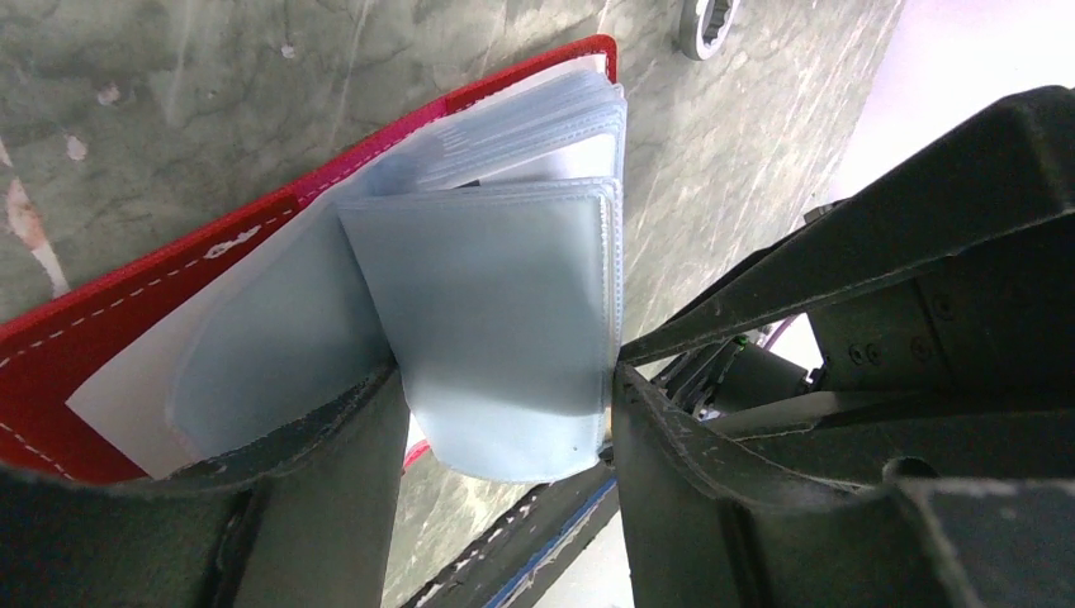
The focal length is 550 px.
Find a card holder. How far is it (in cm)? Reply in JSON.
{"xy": [491, 265], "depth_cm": 11.1}
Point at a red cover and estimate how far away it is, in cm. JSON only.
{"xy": [61, 341], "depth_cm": 8.7}
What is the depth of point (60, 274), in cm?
8.4
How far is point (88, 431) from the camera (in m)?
0.10
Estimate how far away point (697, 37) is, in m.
0.19
